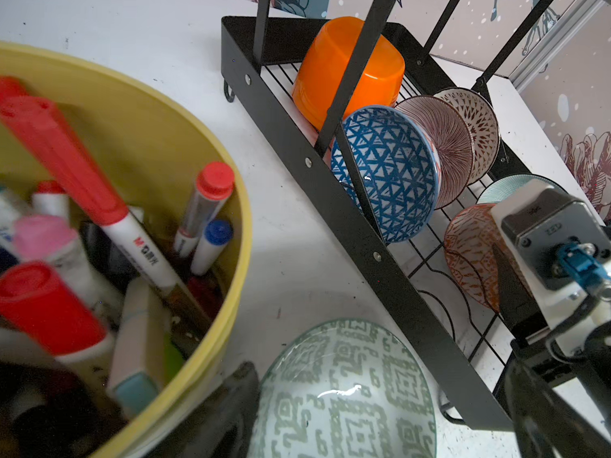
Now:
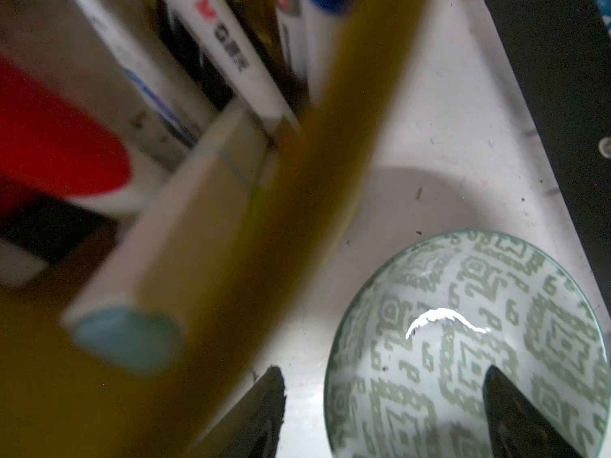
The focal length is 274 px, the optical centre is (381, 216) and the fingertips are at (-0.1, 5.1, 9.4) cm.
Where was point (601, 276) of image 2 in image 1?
[405, 330]
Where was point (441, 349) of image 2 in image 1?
[331, 431]
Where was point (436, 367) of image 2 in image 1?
[329, 449]
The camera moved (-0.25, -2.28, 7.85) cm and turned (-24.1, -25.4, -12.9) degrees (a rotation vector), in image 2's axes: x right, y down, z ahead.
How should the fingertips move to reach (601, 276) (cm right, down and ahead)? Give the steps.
In image 1: (405, 330)
Lens distortion: small
Without the rotation = (405, 330) rotated by (24.1, 25.4, 12.9) degrees = (518, 231)
Disparity in x = 518 − 601 = -83 px
Pixels from centre = 518 − 381 = 137 px
Depth = (focal length × move right − pixels from centre × move ahead) ÷ disparity = (274 × (-0.25) − 137 × 7.85) ÷ (-83) = (-68.5 − 1075.45) ÷ (-83) = -1143.95 ÷ (-83) = 13.8 cm
Right of the camera ≈ 11.1 cm
Down from the camera ≈ 2.8 cm
From the fingertips = (right, down, depth) − fingertips = (11.1, 2.8, 13.8) − (-0.1, 5.1, 9.4) = (11.2, -2.3, 4.4) cm
Between the fingers? no
